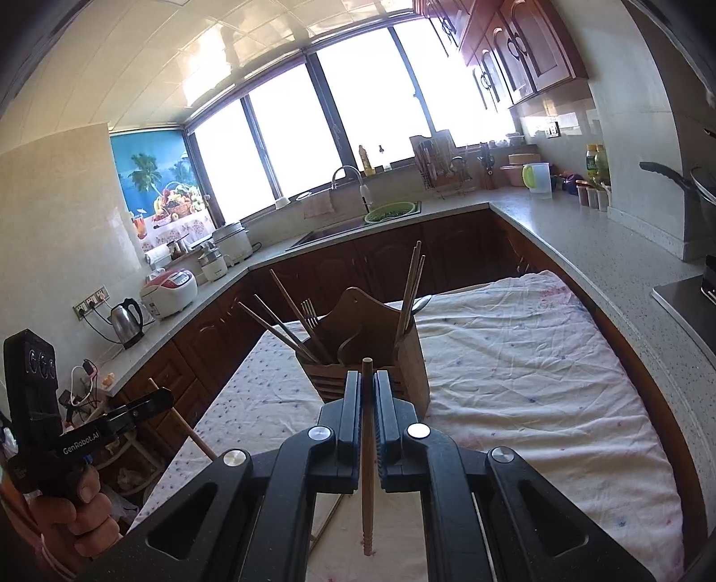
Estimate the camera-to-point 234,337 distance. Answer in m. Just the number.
1.40
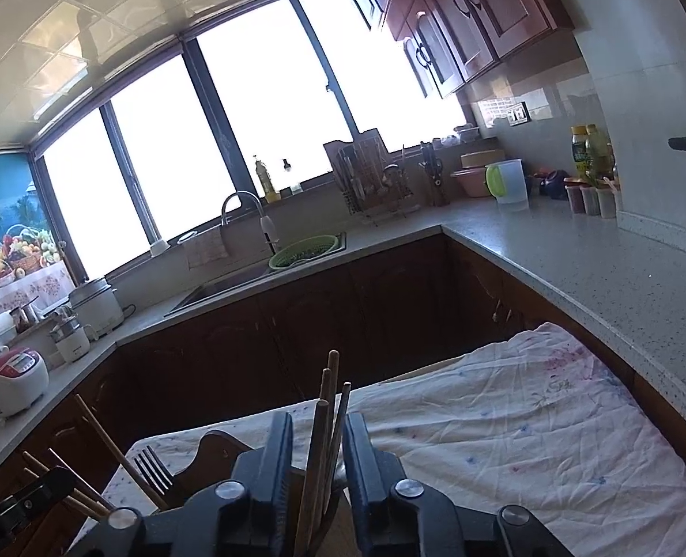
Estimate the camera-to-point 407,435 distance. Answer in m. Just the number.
0.38
